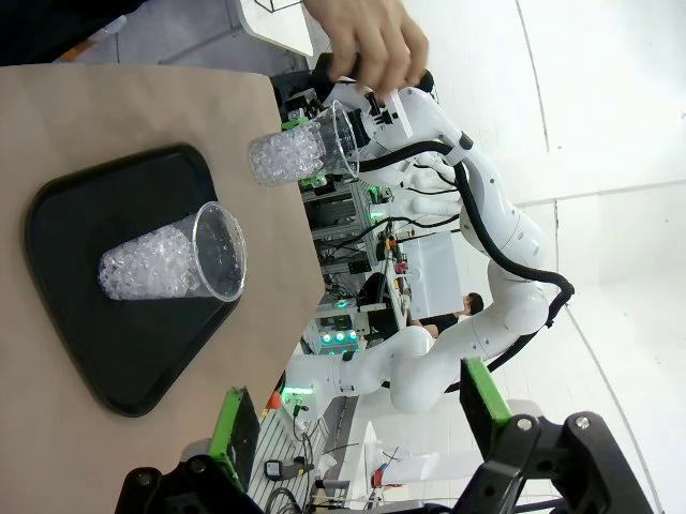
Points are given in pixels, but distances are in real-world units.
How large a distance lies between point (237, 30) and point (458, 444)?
3199mm

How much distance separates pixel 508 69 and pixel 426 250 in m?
2.113

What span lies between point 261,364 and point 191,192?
33.0 cm

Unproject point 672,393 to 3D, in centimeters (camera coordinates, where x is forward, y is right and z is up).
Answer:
(215.2, 248.5, -90.1)

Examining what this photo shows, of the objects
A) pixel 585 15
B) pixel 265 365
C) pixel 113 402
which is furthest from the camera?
pixel 585 15

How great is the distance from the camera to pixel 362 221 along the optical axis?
2.540 m

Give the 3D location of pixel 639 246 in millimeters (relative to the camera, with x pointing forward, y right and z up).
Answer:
(3473, 3209, 341)

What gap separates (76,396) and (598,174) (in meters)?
4.260

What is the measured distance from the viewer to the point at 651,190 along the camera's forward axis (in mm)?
3184

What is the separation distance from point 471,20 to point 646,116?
2.030 meters

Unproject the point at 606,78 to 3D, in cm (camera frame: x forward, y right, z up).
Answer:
(285.4, 249.8, 195.3)

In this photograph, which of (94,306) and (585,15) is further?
(585,15)

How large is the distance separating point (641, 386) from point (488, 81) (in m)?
3.068

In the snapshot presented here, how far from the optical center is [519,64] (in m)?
3.106

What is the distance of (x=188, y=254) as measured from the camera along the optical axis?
1.011ft

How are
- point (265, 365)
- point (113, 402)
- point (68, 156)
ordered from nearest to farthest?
1. point (68, 156)
2. point (113, 402)
3. point (265, 365)

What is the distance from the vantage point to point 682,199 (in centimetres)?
308.0

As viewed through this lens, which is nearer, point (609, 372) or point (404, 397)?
point (404, 397)

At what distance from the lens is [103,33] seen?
932 millimetres

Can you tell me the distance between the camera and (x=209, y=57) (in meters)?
1.981

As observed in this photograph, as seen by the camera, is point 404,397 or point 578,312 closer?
point 404,397

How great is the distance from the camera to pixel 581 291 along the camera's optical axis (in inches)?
153.46

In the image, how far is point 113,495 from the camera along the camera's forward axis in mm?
315
